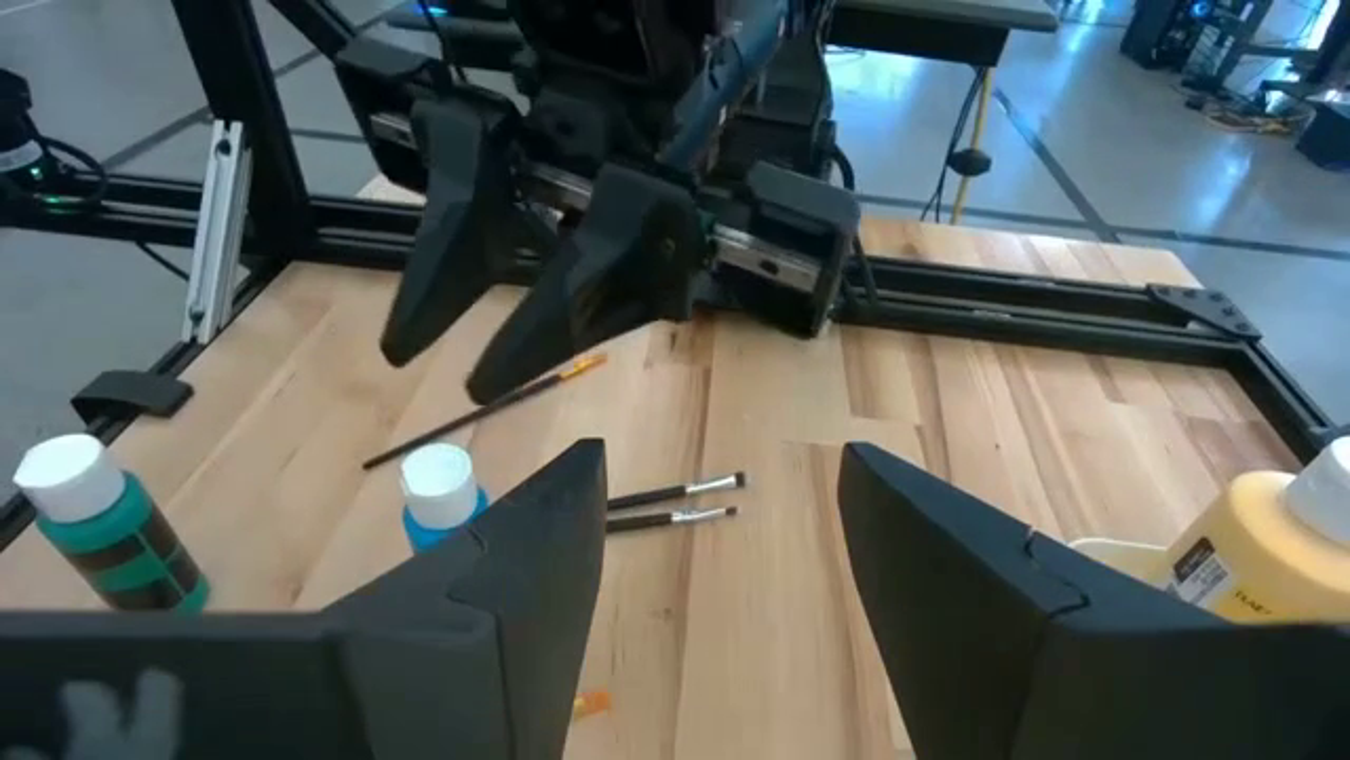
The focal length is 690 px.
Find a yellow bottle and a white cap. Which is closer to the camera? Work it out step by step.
Yellow bottle: at (1254, 566), depth: about 21.7 cm
White cap: at (68, 476), depth: about 24.9 cm
Compare the depths: 21.7 < 24.9
Answer: yellow bottle
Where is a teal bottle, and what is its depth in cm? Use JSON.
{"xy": [100, 518], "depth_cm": 26.2}
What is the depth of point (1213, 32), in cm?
387.4
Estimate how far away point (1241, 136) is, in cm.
338.6
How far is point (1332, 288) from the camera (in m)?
2.331
